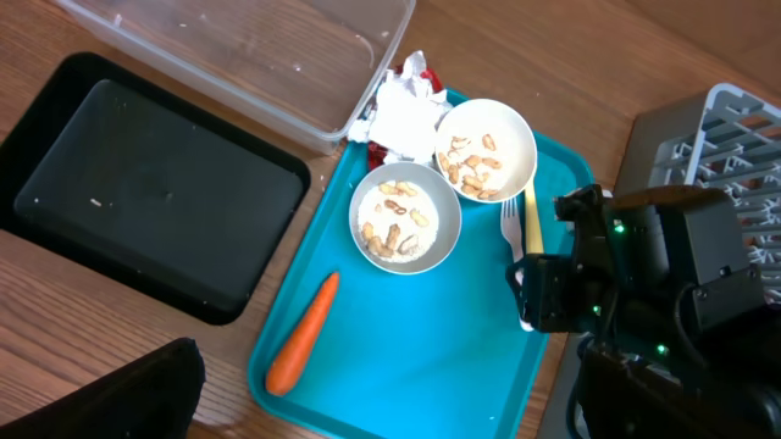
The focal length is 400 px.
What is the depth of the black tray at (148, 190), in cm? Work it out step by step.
Actual size ≈ 19.8 cm
Opposite edges: (100, 272), (187, 104)
Size in pixels = sqrt((187 - 100)^2 + (272 - 104)^2) = 189 px
Distance = focal length * actual size / size in pixels = 400 * 19.8 / 189 = 41.9 cm
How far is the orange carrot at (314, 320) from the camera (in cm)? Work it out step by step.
Actual size ≈ 13.3 cm
Opposite edges: (272, 394), (339, 278)
Size in pixels = sqrt((339 - 272)^2 + (394 - 278)^2) = 134 px
Distance = focal length * actual size / size in pixels = 400 * 13.3 / 134 = 39.7 cm
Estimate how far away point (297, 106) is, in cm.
45.8
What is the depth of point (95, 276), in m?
0.402
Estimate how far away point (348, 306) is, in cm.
44.1
